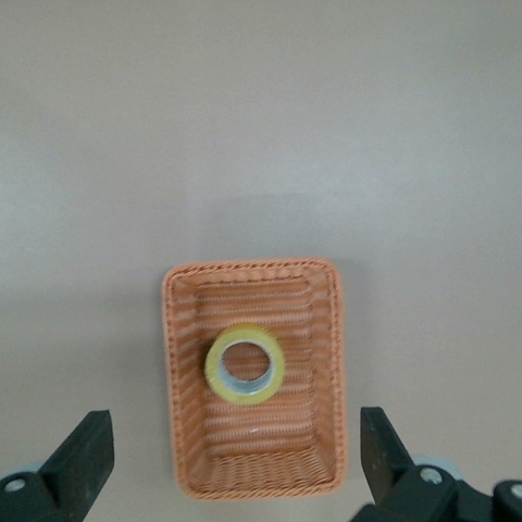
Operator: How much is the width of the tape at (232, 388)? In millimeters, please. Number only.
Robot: 111
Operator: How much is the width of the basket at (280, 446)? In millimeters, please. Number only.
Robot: 243
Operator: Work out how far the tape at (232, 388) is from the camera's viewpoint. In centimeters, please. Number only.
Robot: 61
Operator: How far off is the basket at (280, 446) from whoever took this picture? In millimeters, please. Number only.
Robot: 647
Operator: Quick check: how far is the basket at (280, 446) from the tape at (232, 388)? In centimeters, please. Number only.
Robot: 13
